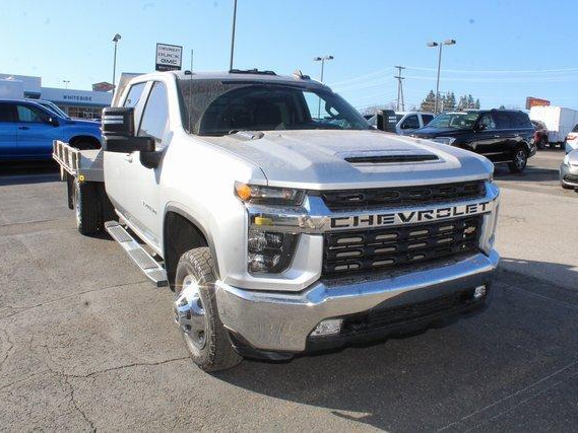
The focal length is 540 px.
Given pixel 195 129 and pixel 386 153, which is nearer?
pixel 386 153

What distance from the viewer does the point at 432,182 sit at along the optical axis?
3.06m

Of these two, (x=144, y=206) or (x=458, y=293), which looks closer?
(x=458, y=293)

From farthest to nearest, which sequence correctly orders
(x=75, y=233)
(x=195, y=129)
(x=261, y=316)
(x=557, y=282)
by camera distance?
(x=75, y=233) → (x=557, y=282) → (x=195, y=129) → (x=261, y=316)

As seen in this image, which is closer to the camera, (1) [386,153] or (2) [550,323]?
(1) [386,153]

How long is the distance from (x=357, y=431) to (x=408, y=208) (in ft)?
4.10

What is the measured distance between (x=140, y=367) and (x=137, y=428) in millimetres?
694

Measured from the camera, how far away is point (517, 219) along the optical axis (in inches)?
337

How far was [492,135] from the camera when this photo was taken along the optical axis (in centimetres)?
1531

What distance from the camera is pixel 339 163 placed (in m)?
2.93

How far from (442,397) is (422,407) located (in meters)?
0.19

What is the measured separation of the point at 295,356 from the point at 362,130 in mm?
2231

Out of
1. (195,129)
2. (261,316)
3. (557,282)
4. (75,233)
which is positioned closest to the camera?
(261,316)

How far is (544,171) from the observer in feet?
58.3

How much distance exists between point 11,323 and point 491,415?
11.7 ft

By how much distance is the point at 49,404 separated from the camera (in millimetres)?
3129

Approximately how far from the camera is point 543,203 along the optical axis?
1037 centimetres

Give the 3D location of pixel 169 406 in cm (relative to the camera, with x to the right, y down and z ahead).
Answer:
(-69, 110, 311)

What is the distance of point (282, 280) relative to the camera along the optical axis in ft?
9.16

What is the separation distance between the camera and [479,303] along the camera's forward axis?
341 cm

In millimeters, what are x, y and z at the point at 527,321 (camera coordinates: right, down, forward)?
(1942, 859, 4307)

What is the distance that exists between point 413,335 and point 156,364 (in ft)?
5.59

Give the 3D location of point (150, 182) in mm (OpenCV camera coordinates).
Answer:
(-1070, -268, 4177)
